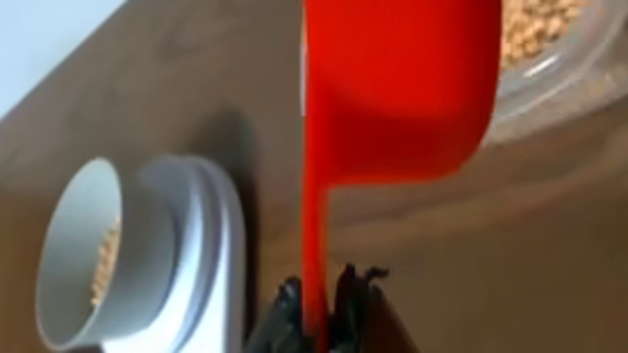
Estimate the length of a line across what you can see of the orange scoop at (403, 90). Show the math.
True size ~ 2.6 cm
Edge pixels: (309, 89), (495, 91)
Size in pixels = sqrt((495 - 309)**2 + (91 - 89)**2) = 186 px
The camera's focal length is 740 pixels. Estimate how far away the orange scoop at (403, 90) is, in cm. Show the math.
Distance = focal length * true size / size in pixels = 740 * 2.6 / 186 = 10.3 cm
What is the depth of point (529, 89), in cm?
25.5
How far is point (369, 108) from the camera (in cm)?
9.9
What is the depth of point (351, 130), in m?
0.100
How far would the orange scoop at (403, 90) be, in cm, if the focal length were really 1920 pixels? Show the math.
Distance = focal length * true size / size in pixels = 1920 * 2.6 / 186 = 26.8 cm
